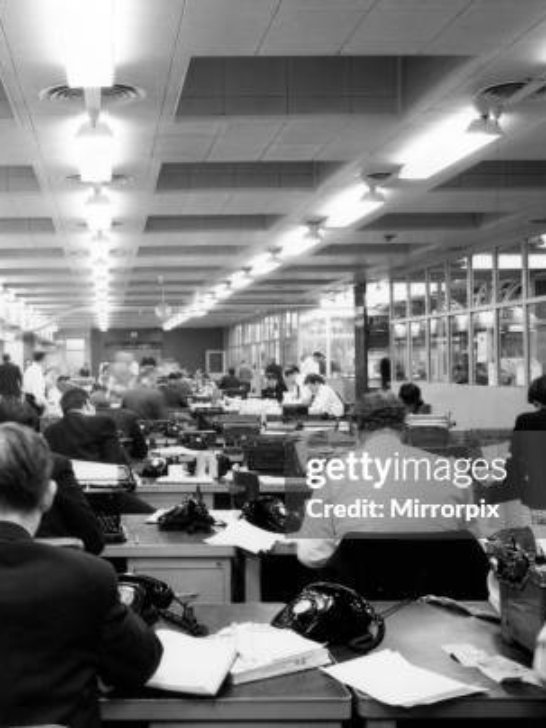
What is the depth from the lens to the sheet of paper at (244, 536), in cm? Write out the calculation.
Opposite edges: (204, 541), (283, 537)
Real size across the line of sight ≈ 33.4 cm
Size in pixels = √((283 - 204)² + (541 - 537)²) = 79 px
Focal length ≈ 840 px
Depth = focal length · real size / size in pixels = 840 · 33.4 / 79 = 355.1 cm
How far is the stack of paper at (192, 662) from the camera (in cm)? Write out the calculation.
Opposite edges: (156, 637), (236, 650)
Real size across the line of sight ≈ 20.0 cm
Size in pixels = √((236 - 156)² + (650 - 637)²) = 81 px
Depth = focal length · real size / size in pixels = 840 · 20.0 / 81 = 207.4 cm
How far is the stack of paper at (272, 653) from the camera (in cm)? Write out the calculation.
Opposite edges: (230, 671), (329, 652)
Real size across the line of sight ≈ 25.6 cm
Size in pixels = √((329 - 230)² + (671 - 652)²) = 101 px
Depth = focal length · real size / size in pixels = 840 · 25.6 / 101 = 212.9 cm
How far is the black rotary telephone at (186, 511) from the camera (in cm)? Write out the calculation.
Opposite edges: (156, 519), (214, 519)
Real size across the line of sight ≈ 26.1 cm
Size in pixels = 214 - 156 = 58 px
Depth = focal length · real size / size in pixels = 840 · 26.1 / 58 = 378.0 cm
